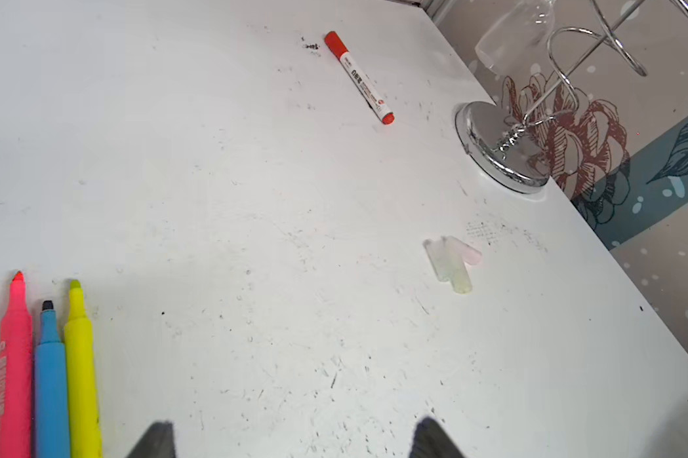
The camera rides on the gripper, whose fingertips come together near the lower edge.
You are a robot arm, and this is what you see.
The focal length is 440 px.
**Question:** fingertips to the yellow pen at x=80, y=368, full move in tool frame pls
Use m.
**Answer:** It's 0.11 m left, 0.10 m down and 0.11 m forward in the gripper's frame.

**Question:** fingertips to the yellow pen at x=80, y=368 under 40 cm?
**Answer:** Yes

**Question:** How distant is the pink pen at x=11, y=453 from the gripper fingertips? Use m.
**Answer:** My estimate: 0.19 m.

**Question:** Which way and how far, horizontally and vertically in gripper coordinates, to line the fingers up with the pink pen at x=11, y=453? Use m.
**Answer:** Aligning the claw with the pink pen at x=11, y=453 in the gripper's frame takes 0.13 m left and 0.11 m down.

